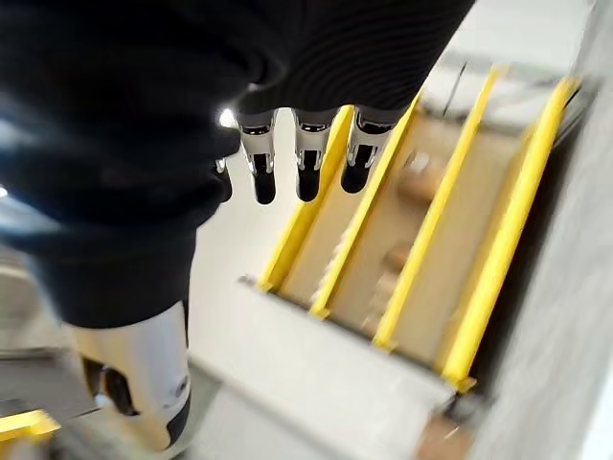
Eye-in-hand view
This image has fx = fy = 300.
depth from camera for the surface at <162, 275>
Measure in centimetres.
7.7 centimetres.
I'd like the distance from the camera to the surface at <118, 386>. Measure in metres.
0.092 metres.
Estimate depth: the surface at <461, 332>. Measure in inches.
49.5 inches.
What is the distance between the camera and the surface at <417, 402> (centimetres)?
139.6 centimetres.
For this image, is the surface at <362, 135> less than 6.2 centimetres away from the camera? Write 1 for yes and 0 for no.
0
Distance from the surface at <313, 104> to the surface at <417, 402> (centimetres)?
161.4 centimetres.
